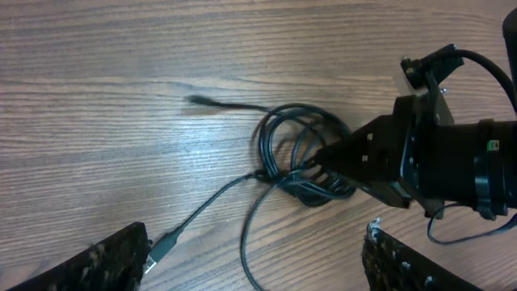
jaw alignment to the plug at 161,247 - Left: 3.7 inches / down: 5.1 inches
the plug at 161,247 along-axis offset from fingertips - 4.5 inches
